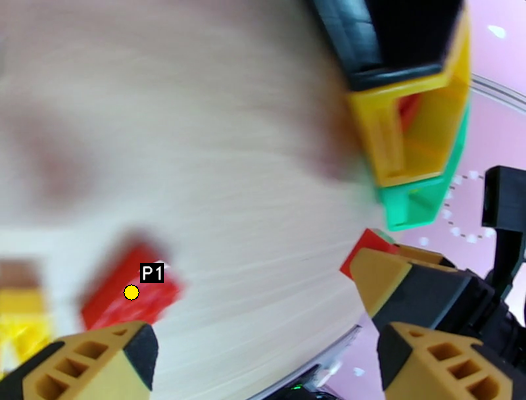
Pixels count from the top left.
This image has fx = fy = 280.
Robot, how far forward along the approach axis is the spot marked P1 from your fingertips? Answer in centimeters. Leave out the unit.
3.1

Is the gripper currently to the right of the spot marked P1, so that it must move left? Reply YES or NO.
YES

